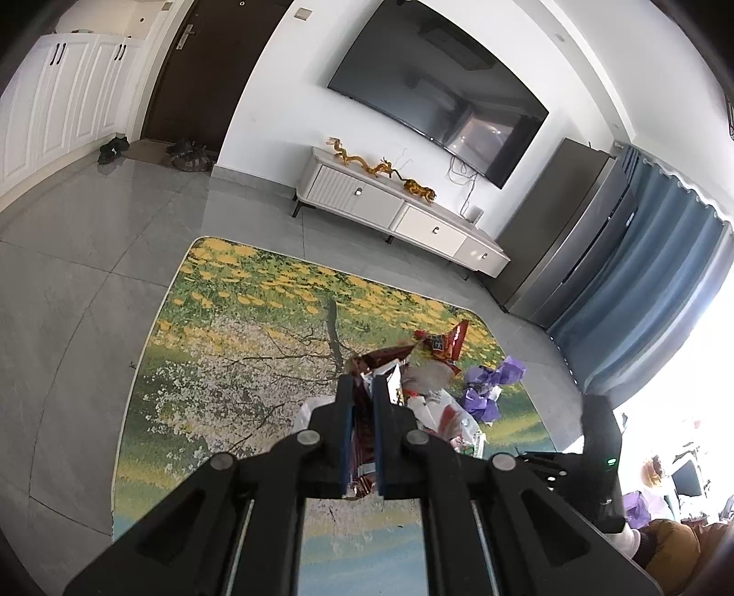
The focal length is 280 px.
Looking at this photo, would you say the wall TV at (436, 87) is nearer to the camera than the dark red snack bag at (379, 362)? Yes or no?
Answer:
No
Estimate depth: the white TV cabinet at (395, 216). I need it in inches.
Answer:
From the lens, the white TV cabinet at (395, 216) is about 68.8 in away.
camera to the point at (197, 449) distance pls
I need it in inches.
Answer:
The point at (197, 449) appears at a camera distance of 6.6 in.
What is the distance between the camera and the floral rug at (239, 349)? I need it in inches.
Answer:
From the lens, the floral rug at (239, 349) is about 10.2 in away.
